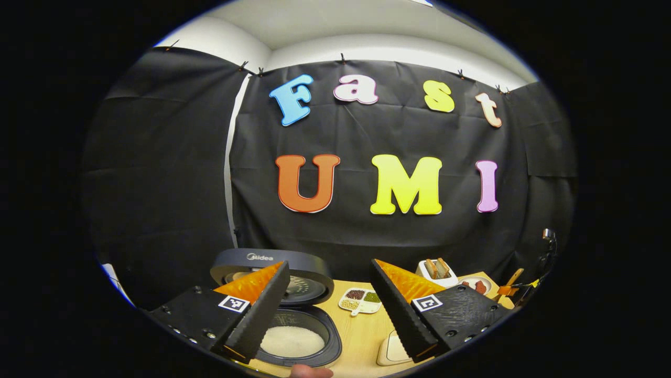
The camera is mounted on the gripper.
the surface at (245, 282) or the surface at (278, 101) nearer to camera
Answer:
The surface at (245, 282), by the look of it.
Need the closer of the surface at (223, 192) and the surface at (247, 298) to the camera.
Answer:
That's the surface at (247, 298).
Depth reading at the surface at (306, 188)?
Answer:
788 millimetres.
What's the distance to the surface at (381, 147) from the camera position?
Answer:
Approximately 735 millimetres.
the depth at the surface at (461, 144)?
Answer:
Estimated at 621 millimetres.
